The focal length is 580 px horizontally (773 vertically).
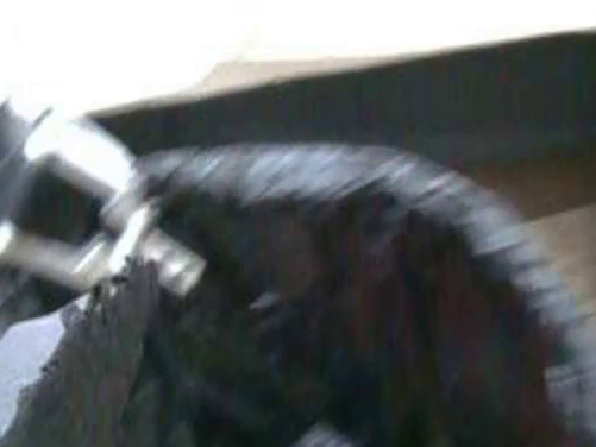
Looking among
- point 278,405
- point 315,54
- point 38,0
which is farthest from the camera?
point 315,54

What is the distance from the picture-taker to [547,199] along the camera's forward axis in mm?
1034

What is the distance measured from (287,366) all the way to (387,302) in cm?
7.0

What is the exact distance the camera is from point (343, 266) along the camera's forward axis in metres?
0.28

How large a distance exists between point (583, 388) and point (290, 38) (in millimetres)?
417

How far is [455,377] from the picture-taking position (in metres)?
0.26

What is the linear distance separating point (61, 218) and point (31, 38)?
268 mm

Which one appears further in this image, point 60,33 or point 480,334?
point 60,33

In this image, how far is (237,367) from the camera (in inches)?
12.78

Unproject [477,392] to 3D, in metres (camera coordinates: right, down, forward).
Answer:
(0.082, 0.058, 0.254)

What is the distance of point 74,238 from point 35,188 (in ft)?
0.08

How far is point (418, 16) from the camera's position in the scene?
574 millimetres

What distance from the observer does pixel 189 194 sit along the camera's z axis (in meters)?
0.28

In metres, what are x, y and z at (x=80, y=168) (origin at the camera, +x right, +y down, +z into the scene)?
(-0.086, -0.016, 0.244)

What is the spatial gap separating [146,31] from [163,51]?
21 millimetres

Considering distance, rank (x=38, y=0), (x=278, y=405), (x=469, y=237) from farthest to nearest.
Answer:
(x=38, y=0), (x=278, y=405), (x=469, y=237)

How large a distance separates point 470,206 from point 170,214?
0.458ft

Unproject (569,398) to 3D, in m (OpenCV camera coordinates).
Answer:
(0.094, 0.045, 0.189)

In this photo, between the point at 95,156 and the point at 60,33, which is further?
the point at 60,33

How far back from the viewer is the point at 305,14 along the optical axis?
544mm

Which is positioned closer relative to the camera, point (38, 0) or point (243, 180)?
point (243, 180)

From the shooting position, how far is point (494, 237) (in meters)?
0.23

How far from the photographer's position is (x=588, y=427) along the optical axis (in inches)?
7.01
